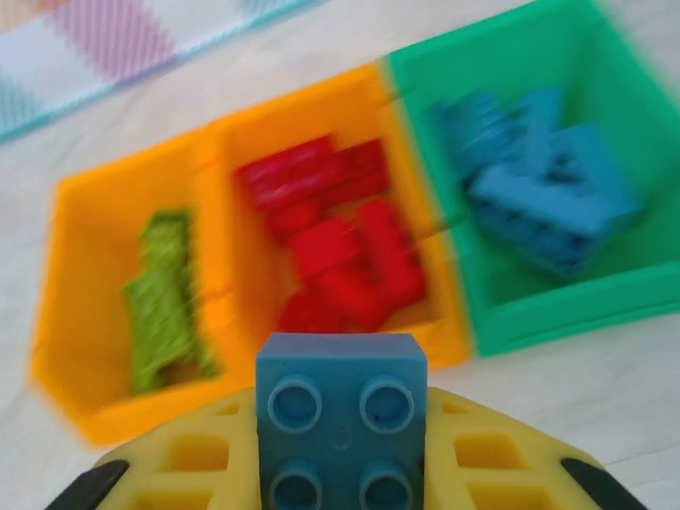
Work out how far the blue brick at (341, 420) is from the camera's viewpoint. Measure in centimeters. 6.9 centimeters
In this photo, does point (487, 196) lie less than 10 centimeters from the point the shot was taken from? No
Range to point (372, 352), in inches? 2.8 inches
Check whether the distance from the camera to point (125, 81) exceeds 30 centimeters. Yes
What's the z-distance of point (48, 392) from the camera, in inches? 9.4 inches
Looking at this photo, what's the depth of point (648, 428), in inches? 8.3 inches
